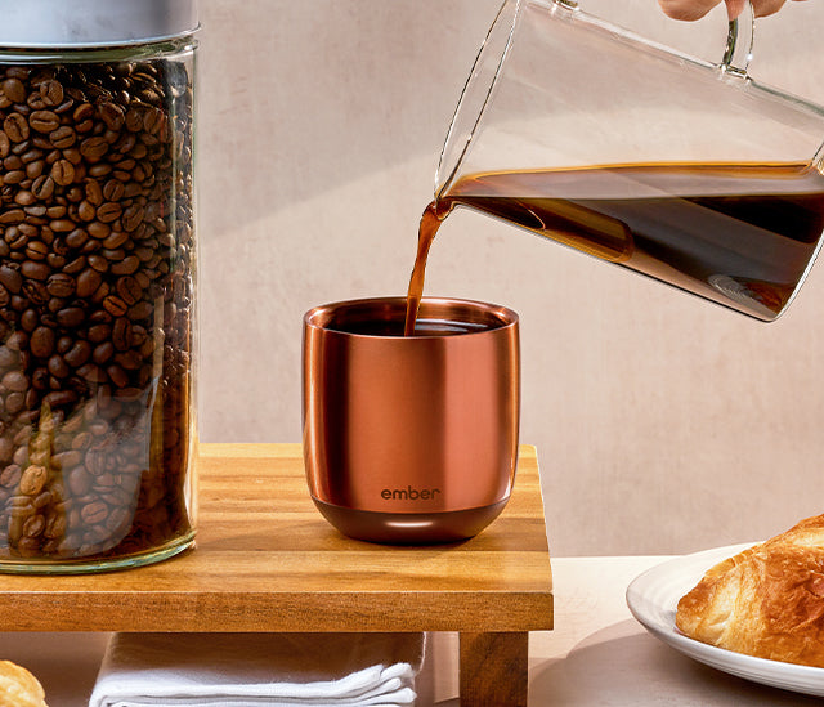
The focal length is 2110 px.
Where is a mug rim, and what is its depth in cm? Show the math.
Location: (397, 312)
Endpoints: (304, 314), (518, 317)
Apparent size = √((518 − 304)² + (317 − 314)²) = 214 px
Real size ≈ 7.5 cm
Depth = focal length × real size / apparent size = 2110 × 7.5 / 214 = 73.9 cm
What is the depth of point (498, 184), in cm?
67.0
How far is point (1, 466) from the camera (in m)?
0.680
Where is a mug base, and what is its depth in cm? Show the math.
Location: (410, 524)
Endpoints: (322, 514), (500, 514)
Apparent size = 500 − 322 = 178 px
Real size ≈ 6.0 cm
Depth = focal length × real size / apparent size = 2110 × 6.0 / 178 = 71.1 cm
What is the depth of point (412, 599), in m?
0.668
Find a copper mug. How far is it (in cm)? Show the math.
Location: (411, 416)
Endpoints: (403, 298), (408, 542)
Apparent size = √((408 − 403)² + (542 − 298)²) = 244 px
Real size ≈ 8.1 cm
Depth = focal length × real size / apparent size = 2110 × 8.1 / 244 = 70.0 cm
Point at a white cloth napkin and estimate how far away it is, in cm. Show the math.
Location: (259, 670)
Endpoints: (99, 672), (419, 667)
Apparent size = √((419 − 99)² + (672 − 667)²) = 320 px
Real size ≈ 10.3 cm
Depth = focal length × real size / apparent size = 2110 × 10.3 / 320 = 67.9 cm
